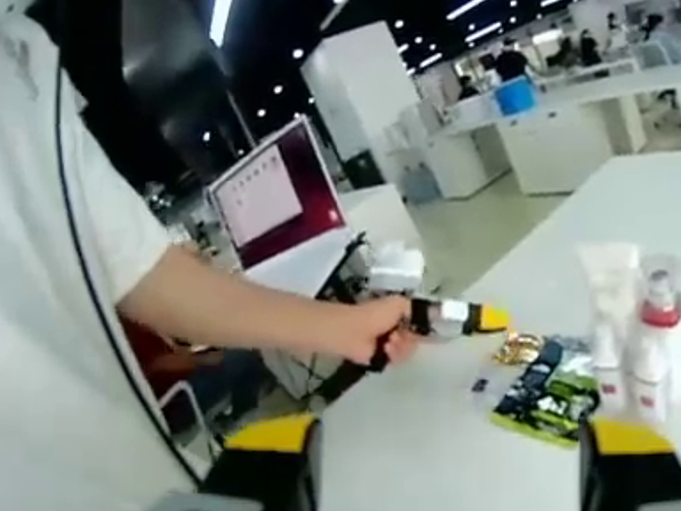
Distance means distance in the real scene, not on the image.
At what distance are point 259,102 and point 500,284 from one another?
5.579 meters

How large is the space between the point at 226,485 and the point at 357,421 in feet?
1.742

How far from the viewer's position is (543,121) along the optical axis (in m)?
2.593

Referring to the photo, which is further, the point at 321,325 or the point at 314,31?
the point at 314,31

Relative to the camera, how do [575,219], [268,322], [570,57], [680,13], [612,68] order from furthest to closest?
[570,57] > [612,68] > [680,13] > [575,219] > [268,322]

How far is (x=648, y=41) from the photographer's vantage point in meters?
2.436

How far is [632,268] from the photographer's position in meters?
0.237

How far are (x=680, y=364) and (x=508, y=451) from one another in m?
0.222

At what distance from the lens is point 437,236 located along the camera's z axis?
347.3 cm

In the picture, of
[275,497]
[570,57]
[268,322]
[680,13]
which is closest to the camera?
[275,497]

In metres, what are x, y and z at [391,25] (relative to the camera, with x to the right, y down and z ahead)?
(0.560, -3.551, 4.948)

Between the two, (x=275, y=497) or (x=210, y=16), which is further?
(x=210, y=16)

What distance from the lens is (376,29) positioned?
4.618 meters

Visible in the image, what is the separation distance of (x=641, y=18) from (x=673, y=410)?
5.851 m

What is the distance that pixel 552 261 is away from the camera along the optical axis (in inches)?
24.99

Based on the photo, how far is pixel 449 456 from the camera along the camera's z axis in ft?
1.314

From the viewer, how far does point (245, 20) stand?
3463 mm

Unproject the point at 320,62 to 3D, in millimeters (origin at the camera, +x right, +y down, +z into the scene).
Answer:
(-425, -2641, 4701)

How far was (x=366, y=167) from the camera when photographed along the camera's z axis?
16.668 ft

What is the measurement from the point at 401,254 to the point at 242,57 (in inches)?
191.11

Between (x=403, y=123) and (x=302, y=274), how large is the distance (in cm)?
417.2

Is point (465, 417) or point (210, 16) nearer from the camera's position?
point (465, 417)

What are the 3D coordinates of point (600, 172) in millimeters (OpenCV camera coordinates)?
(734, -249, 860)
